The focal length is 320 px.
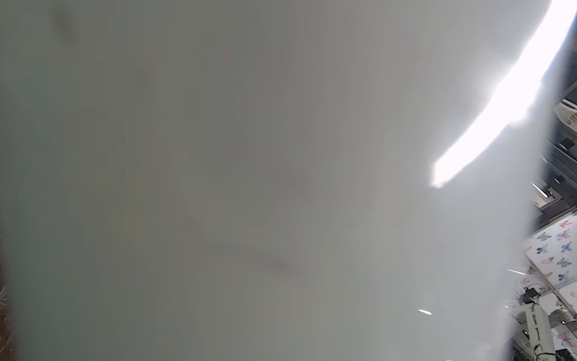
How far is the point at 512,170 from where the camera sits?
155 mm

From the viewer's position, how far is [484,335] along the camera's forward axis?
0.481 ft

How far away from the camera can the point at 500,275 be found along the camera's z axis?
152mm

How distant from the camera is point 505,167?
0.150 meters

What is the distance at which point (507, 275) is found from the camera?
0.516 feet
